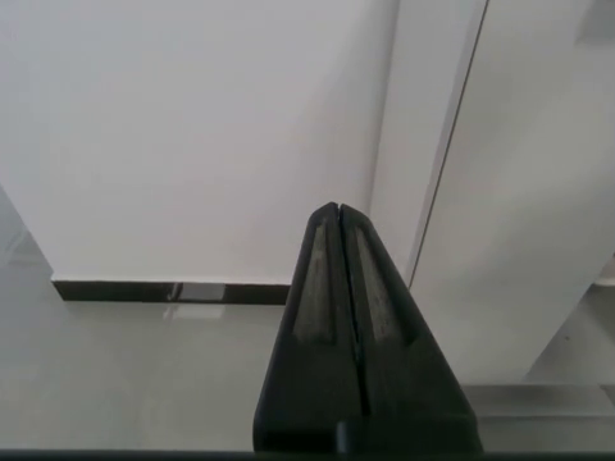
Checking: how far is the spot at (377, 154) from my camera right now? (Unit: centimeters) 63.5 centimeters.
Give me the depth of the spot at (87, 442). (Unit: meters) 0.587 meters.
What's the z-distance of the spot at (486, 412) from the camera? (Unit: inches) 27.0 inches.
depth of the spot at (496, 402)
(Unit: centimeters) 69.5 centimeters.
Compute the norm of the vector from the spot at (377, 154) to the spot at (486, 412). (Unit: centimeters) 46.1 centimeters.
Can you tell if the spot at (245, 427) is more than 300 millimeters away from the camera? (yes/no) Yes.
